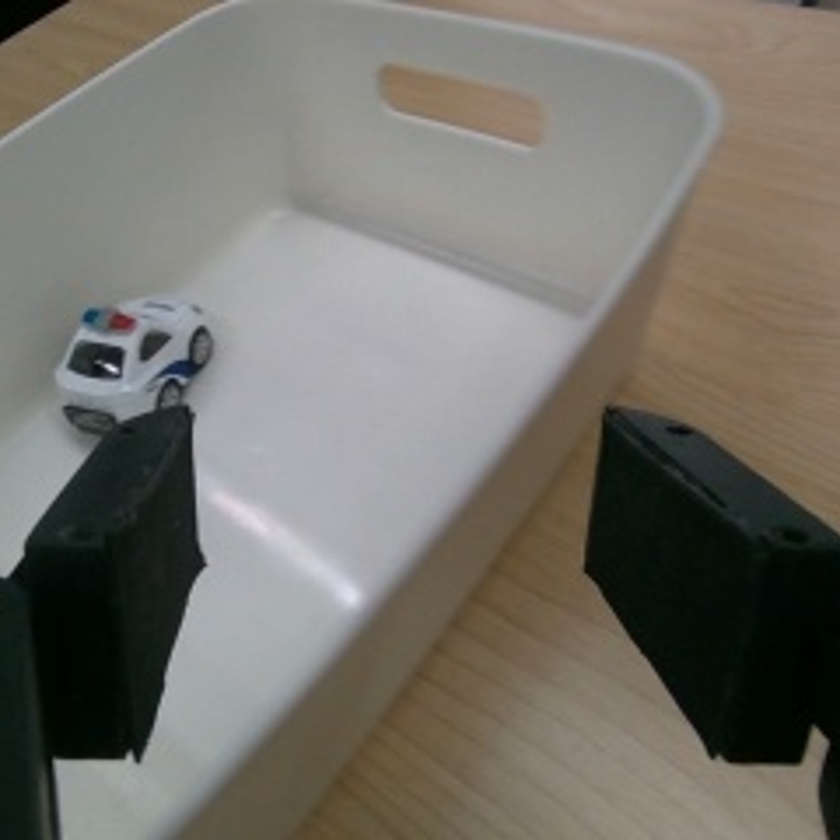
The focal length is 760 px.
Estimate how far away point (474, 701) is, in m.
0.21
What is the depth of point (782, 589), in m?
0.07
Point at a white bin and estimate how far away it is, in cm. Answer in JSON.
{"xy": [418, 260], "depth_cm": 32.1}
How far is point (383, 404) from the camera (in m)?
0.28
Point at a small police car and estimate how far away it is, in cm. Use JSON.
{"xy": [141, 348], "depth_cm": 27.6}
